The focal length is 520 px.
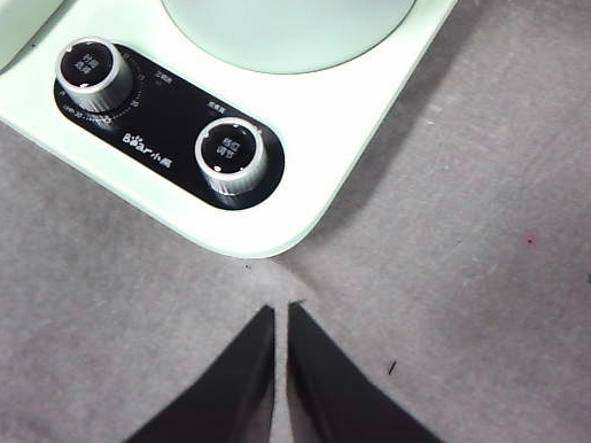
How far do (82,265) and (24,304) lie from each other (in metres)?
0.038

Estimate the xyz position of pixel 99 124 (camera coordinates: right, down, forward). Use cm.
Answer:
(-10.2, -5.1, 26.5)

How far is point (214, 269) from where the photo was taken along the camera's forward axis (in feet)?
0.996

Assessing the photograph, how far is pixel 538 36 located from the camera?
1.118 feet

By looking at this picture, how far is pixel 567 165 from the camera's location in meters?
0.317

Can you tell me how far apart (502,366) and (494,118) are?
0.148m

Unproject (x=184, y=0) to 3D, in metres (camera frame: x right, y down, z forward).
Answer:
(-0.054, -0.108, 0.247)

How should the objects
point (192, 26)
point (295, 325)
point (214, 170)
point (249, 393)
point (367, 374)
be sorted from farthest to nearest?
point (367, 374) > point (192, 26) > point (214, 170) > point (295, 325) > point (249, 393)

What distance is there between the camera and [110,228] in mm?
311

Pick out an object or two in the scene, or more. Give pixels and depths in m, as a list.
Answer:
- small steamer (281, 17): 0.233 m

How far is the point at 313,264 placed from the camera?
303 mm

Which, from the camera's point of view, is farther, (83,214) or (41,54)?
(83,214)

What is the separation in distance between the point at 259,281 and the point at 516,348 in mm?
145

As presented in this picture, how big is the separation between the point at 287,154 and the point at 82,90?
10.6cm

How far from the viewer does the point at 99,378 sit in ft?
0.946

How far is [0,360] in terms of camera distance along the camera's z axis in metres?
0.291

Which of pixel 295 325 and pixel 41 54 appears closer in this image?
pixel 295 325

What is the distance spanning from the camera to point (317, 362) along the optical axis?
0.093m
